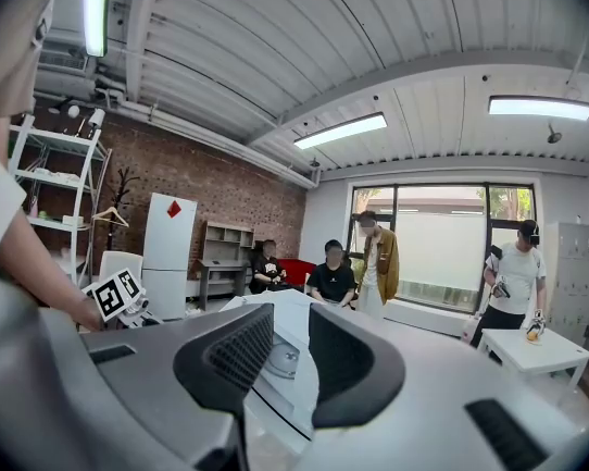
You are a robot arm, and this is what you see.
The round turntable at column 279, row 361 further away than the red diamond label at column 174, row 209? no
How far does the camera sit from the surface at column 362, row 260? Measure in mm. 3264 millimeters
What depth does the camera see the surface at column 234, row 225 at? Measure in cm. 289 centimeters
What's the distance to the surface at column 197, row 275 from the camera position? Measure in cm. 247 centimeters
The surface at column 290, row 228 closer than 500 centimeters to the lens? yes
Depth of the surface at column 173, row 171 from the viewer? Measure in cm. 203 centimeters
